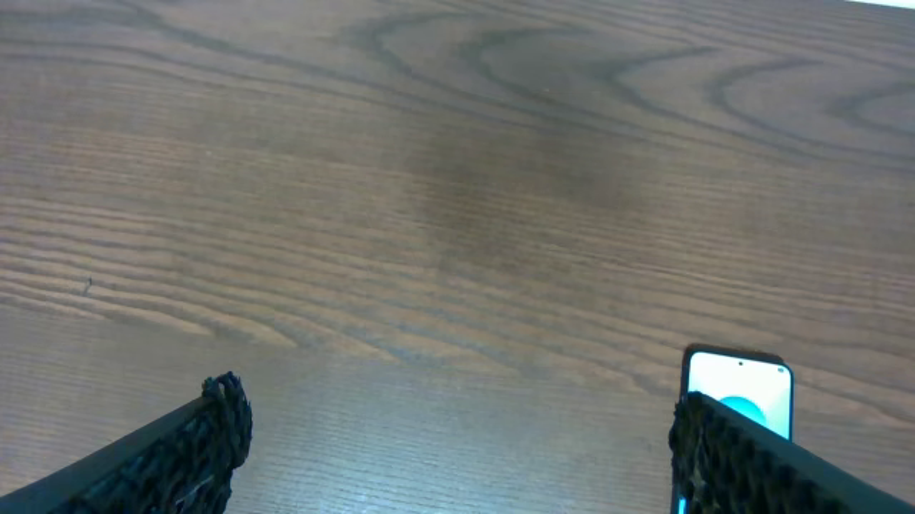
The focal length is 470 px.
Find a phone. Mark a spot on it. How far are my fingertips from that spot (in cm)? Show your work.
Where the fingertips would meet: at (455, 422), depth ≈ 9.5 cm
Phone: at (745, 377), depth ≈ 32.3 cm
Forward = object depth - fingertip depth = 32.3 - 9.5 = 22.8 cm
Right of the fingertips ≈ 20.1 cm
Down from the fingertips ≈ 5.0 cm
Distance = sqrt(forward^2 + right^2 + down^2) = sqrt(22.8^2 + 20.1^2 + 5.0^2) = 30.8 cm
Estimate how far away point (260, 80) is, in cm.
37.1
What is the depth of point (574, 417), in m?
0.325
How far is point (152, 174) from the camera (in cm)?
35.3
